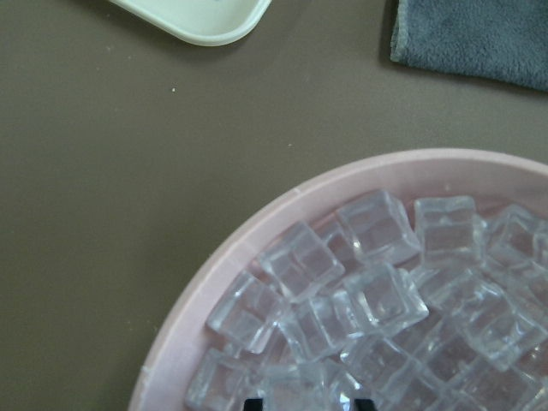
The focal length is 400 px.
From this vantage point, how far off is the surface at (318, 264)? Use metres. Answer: about 0.165 m
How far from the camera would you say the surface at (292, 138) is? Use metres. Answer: about 0.230 m
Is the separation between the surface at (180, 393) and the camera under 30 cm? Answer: yep
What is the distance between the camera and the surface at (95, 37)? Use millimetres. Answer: about 235 mm
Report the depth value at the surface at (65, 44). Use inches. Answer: about 9.2 in
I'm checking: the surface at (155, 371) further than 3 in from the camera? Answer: yep
